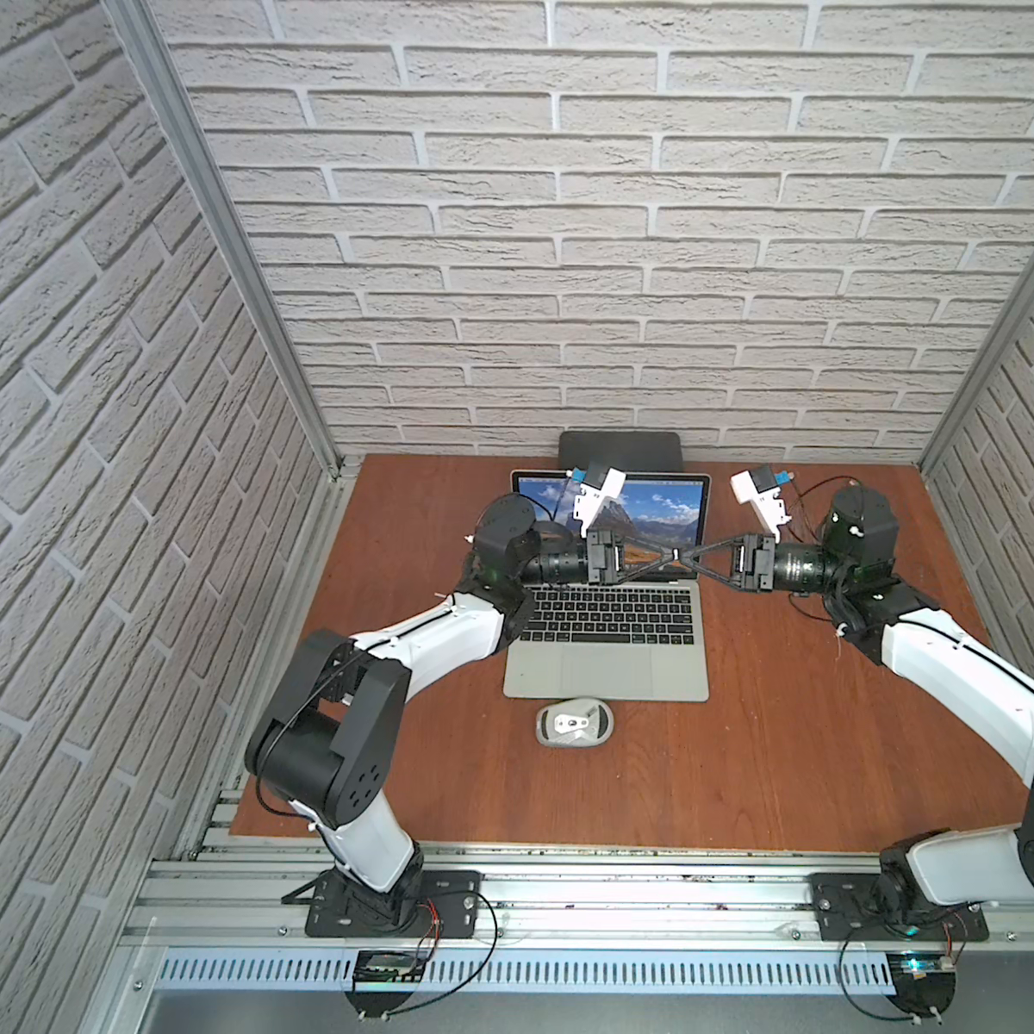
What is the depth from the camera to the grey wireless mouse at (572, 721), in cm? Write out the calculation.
Real size ≈ 11.3 cm
Edge pixels: (532, 721), (613, 721)
Size in pixels = 613 − 532 = 81 px
Focal length ≈ 620 px
Depth = focal length × real size / size in pixels = 620 × 11.3 / 81 = 86.5 cm
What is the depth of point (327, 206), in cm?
88.8
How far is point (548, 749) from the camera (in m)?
0.881
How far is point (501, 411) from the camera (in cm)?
118.0
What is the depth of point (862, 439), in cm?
123.2
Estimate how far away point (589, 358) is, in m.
1.092
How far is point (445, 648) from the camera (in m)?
0.577
